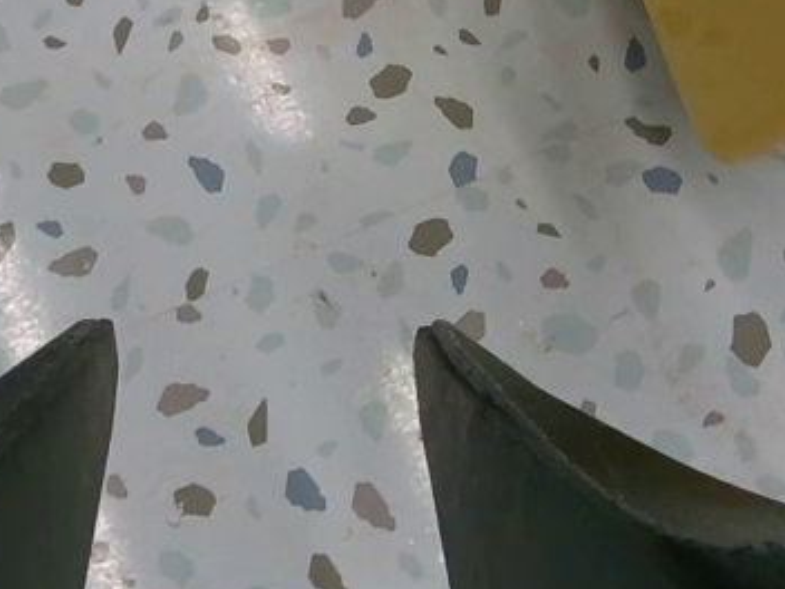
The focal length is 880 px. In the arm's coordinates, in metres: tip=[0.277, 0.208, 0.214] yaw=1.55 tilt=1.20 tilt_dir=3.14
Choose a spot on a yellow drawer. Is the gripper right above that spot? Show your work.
Yellow drawer: at (774, 50)
Where the gripper would land: (294, 445)
Error right in the picture ≈ 0.125 m
Error up in the picture ≈ 0.084 m
Picture right, in the arm's axes = (cos(yaw), sin(yaw)) = (cos(1.55), sin(1.55)) = (0.021, 1.000)
Picture up, in the arm's axes = (-sin(yaw), cos(yaw)) = (-1.000, 0.021)
Move = error right · picture right + error up · picture up = 0.125 · (0.021, 1.000) + 0.084 · (-1.000, 0.021) = (-0.081, 0.127) m
Target = tip + move = (0.277, 0.208) + (-0.081, 0.127) = (0.196, 0.335) m
Distance to move = √((-0.081)² + 0.127²) = 0.151 m
Lined up (within 0.02 m)? 0.151 ≥ 0.02, so no
